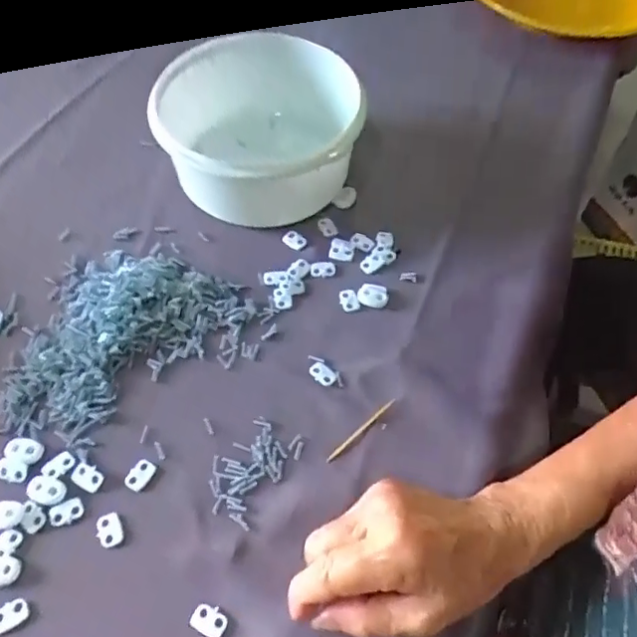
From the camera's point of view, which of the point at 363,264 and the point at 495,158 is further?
the point at 495,158

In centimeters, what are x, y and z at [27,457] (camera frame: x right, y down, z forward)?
(-18.1, 8.6, 35.9)

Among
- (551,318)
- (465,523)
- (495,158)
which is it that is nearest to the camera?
(465,523)

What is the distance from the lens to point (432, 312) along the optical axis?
43.1 centimetres

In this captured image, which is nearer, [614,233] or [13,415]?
[13,415]

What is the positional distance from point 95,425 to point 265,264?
0.566 ft

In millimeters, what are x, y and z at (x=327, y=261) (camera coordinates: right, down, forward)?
(7, -44, 449)

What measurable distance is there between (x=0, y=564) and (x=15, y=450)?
0.07 metres

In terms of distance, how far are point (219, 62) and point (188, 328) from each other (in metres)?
0.22

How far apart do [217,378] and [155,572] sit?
0.12 m

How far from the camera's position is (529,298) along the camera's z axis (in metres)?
0.48

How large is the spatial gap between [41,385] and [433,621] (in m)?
0.28

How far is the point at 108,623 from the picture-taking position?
317mm

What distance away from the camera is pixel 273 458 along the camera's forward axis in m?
0.37

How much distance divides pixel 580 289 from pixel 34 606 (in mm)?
741

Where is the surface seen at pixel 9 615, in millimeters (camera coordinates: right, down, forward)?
(-168, 162, 315)

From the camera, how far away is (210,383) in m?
0.39

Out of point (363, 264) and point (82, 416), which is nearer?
point (82, 416)

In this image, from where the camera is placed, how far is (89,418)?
37.4cm

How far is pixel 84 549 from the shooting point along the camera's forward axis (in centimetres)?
33.5

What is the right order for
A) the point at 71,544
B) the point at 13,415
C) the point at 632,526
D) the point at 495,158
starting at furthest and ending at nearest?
1. the point at 495,158
2. the point at 13,415
3. the point at 71,544
4. the point at 632,526

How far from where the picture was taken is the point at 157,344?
0.40 metres

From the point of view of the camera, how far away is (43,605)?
0.32 metres
